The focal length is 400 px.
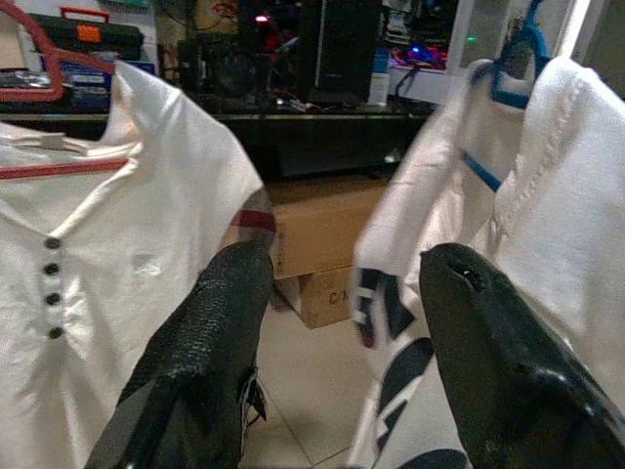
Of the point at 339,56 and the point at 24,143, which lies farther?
the point at 339,56

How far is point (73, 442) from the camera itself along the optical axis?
372 mm

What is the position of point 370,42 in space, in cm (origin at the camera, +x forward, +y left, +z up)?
(98.0, -13.4, 46.4)

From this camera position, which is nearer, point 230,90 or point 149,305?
point 149,305

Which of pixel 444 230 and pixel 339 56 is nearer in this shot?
pixel 444 230

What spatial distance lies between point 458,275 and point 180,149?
339mm

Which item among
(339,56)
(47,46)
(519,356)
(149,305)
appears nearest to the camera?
(519,356)

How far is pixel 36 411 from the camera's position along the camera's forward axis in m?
0.343

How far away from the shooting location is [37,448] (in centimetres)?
35.3

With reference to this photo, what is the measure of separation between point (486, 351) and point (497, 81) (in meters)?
0.242

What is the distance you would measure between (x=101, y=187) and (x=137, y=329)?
150 millimetres

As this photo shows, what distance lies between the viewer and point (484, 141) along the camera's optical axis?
0.286 metres

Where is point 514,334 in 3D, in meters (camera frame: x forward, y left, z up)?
(0.065, -0.032, -0.017)

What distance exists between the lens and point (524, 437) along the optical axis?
2.44 inches

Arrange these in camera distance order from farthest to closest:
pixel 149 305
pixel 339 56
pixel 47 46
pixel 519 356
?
pixel 339 56
pixel 149 305
pixel 47 46
pixel 519 356

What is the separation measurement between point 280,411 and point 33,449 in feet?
2.436

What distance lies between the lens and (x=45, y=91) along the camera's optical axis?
300 mm

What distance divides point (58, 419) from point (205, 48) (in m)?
0.941

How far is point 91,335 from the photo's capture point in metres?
0.364

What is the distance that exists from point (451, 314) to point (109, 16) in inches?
54.78

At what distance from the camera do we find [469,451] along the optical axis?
73 mm

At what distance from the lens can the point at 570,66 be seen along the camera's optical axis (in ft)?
0.608

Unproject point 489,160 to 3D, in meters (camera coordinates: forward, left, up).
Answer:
(0.284, -0.123, 0.051)
